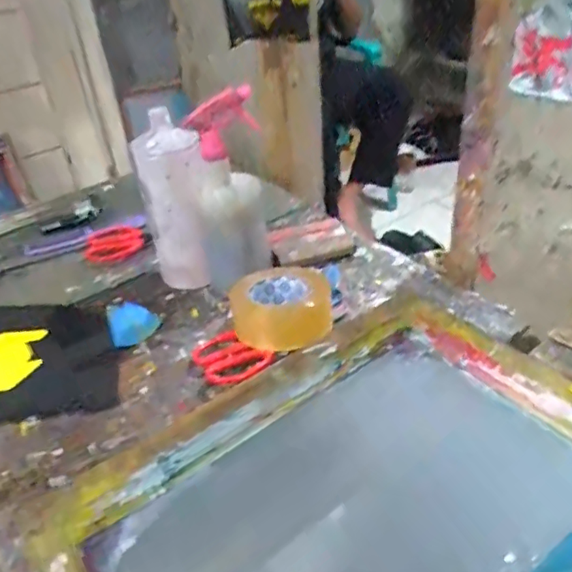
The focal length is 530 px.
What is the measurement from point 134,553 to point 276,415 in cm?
17.5

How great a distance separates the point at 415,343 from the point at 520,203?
22.3 centimetres

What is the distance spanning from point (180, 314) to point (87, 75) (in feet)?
3.798

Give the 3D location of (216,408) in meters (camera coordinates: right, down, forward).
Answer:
(-0.065, 0.115, 0.501)

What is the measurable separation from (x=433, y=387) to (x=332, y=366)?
0.113 meters

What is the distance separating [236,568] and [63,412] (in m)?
0.253

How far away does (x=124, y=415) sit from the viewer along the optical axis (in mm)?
561

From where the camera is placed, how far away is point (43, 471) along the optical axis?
1.666ft

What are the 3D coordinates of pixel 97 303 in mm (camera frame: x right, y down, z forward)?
(-262, 24, 744)

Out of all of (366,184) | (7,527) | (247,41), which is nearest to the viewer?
(7,527)

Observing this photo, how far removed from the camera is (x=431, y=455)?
542 millimetres

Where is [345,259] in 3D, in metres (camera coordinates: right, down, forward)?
(0.087, -0.039, 0.785)

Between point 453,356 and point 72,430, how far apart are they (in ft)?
1.347

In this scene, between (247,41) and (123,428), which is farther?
(247,41)

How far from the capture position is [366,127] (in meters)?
2.043

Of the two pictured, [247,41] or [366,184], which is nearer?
[247,41]

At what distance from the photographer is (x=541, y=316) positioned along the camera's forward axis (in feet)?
2.259

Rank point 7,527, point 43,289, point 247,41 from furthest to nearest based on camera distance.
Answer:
point 247,41, point 43,289, point 7,527

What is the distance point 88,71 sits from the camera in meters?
1.525

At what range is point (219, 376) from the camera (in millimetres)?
583

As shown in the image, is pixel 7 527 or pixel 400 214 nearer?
pixel 7 527

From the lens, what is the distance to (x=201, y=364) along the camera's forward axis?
0.601 metres

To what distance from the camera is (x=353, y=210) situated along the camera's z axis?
2.121 m
